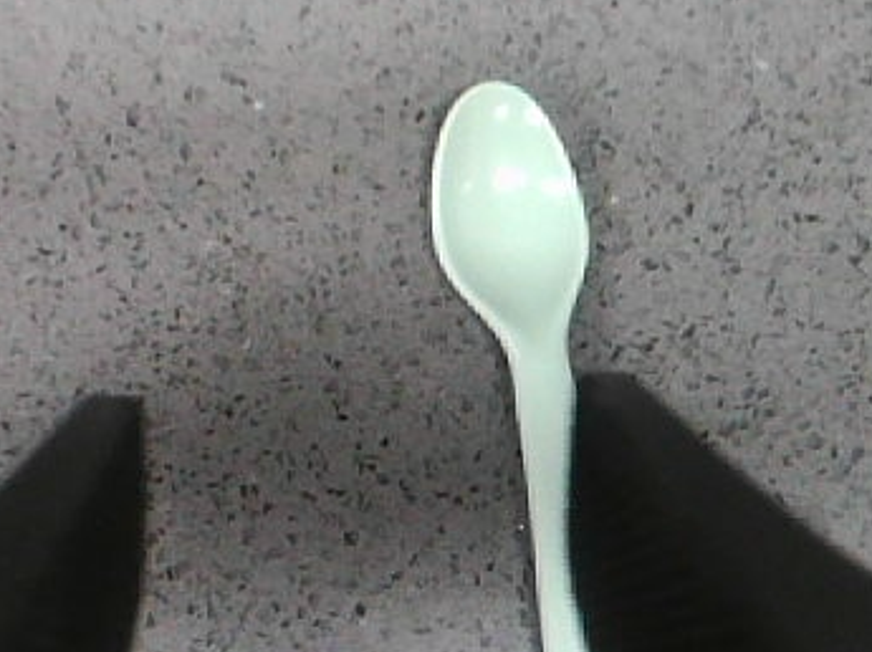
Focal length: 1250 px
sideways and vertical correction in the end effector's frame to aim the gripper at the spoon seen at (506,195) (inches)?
1.4 right, 1.3 down
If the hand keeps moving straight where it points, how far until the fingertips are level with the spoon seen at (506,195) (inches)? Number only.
5.4
